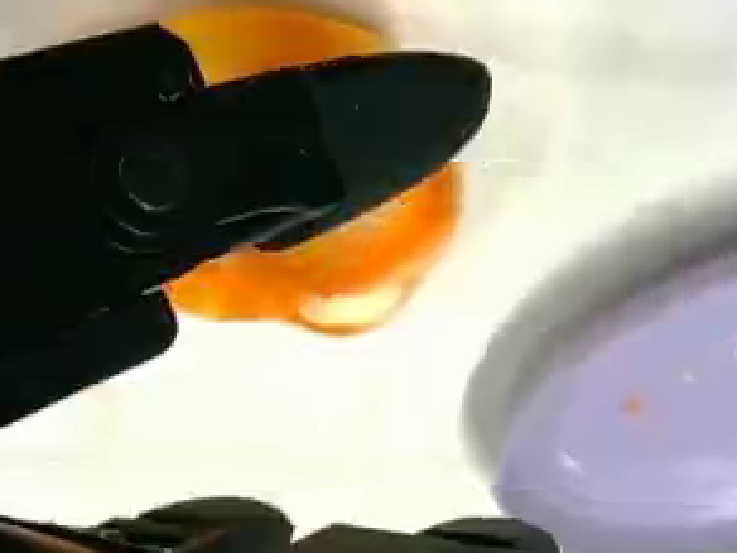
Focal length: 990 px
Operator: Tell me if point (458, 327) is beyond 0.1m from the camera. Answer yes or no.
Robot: yes
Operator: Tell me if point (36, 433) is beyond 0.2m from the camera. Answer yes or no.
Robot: yes
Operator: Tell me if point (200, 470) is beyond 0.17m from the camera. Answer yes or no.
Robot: yes
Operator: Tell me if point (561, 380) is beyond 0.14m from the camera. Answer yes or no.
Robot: yes
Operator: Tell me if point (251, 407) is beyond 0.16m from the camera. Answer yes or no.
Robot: yes
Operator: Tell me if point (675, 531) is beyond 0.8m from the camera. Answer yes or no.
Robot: no
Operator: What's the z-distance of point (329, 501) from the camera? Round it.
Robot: Approximately 0.38m.
